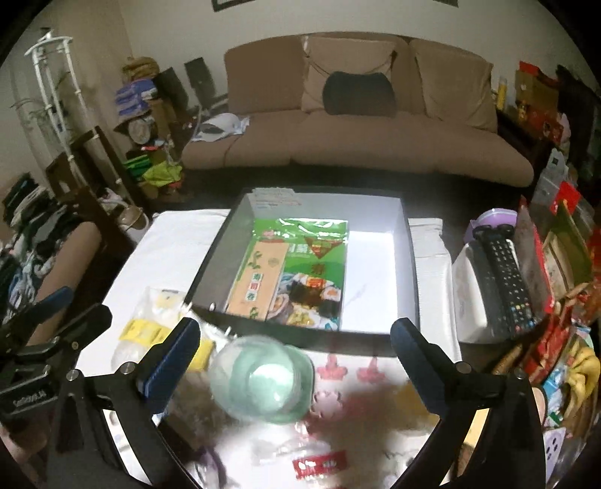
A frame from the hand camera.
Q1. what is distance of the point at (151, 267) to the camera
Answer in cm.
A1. 52.1 centimetres

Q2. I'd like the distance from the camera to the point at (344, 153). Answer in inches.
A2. 34.0 inches

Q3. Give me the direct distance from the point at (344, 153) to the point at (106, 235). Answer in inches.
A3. 45.1 inches

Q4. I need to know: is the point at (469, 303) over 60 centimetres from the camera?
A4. No

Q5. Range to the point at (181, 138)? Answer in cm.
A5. 103.0 centimetres

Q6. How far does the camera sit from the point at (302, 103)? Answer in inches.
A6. 45.3 inches

